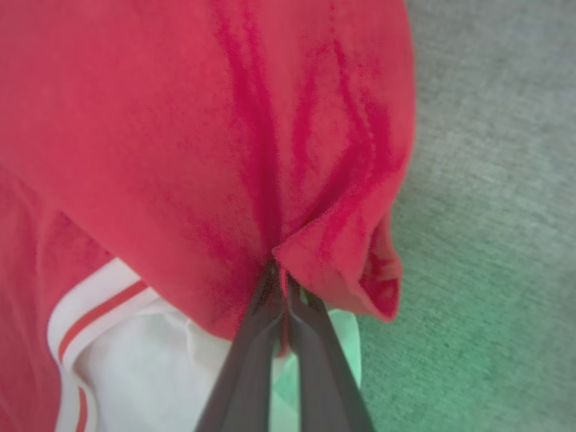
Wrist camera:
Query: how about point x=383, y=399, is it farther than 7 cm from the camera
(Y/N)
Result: Y
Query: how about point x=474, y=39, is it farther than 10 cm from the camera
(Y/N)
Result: N
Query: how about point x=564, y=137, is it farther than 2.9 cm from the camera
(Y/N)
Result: Y
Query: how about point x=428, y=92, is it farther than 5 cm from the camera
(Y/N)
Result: Y
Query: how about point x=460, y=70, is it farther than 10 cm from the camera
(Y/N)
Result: N
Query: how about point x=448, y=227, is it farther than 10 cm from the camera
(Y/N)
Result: N
